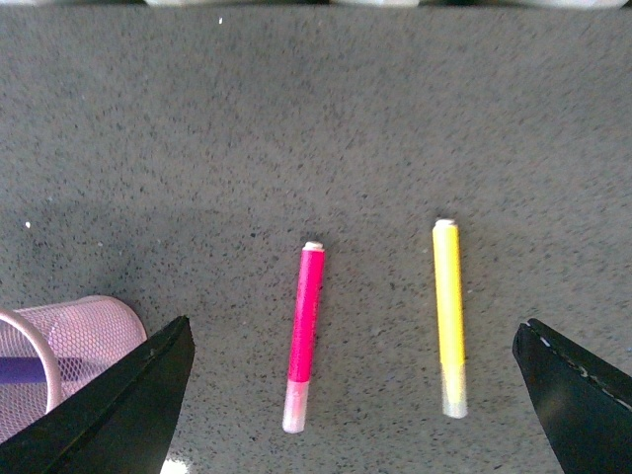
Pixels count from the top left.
the spot at column 262, row 405 distance from viewpoint: 286 mm
z offset the spot at column 24, row 377 from the spot at column 610, row 379: 150 mm
depth to the spot at column 432, row 240: 278 mm
camera depth of the spot at column 385, row 187: 285 mm
